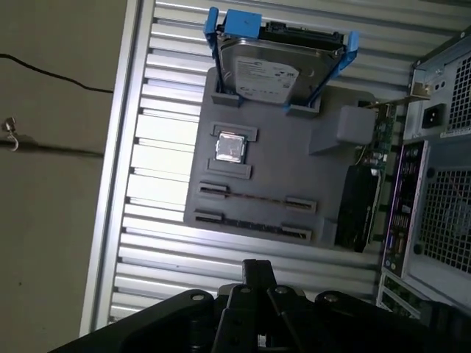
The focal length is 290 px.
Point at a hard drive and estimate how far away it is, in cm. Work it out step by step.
Position in the image: (274, 62)
Edge pixels: (212, 48), (338, 73)
Apparent span = √((338 - 212)² + (73 - 48)²) = 128 px
Actual span ≈ 11.0 cm
Distance = focal length × actual span / apparent span = 290 × 11.0 / 128 = 24.9 cm
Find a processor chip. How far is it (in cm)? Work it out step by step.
Position in the image: (231, 143)
Edge pixels: (215, 145), (244, 149)
Apparent span = √((244 - 215)² + (149 - 145)²) = 29 px
Actual span ≈ 3.5 cm
Distance = focal length × actual span / apparent span = 290 × 3.5 / 29 = 35.0 cm
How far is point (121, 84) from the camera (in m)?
0.375
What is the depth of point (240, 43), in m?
0.226
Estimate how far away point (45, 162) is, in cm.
117.2
